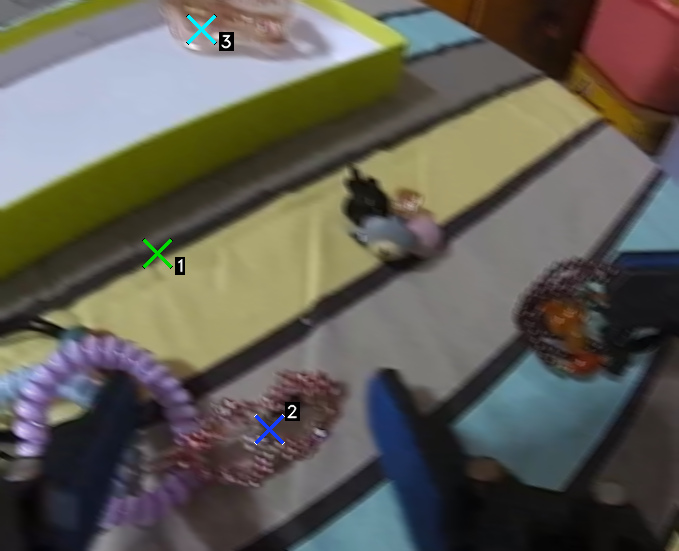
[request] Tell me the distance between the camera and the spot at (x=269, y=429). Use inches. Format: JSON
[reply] {"answer_in": 5.0}
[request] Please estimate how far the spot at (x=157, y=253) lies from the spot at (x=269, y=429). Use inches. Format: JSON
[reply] {"answer_in": 2.9}
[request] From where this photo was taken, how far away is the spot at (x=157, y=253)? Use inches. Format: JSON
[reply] {"answer_in": 6.1}
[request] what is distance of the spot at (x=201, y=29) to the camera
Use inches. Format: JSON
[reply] {"answer_in": 8.6}
